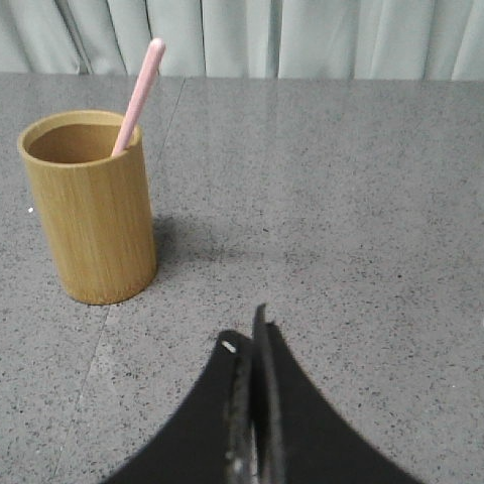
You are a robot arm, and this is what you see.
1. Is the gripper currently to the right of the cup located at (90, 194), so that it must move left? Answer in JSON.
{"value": true}
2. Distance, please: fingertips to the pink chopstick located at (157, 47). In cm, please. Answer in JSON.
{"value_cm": 21.2}
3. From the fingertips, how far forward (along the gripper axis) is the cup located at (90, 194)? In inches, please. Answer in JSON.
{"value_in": 8.6}
